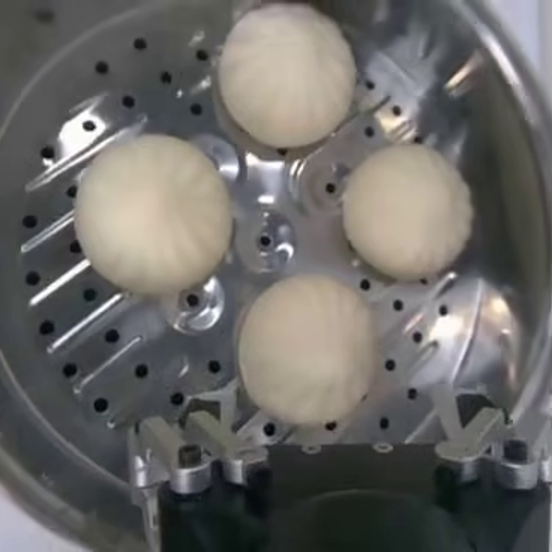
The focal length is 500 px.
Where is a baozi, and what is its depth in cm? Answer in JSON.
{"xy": [152, 213], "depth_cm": 22.0}
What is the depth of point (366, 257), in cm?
27.4
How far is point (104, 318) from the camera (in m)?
0.25
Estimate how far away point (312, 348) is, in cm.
22.1
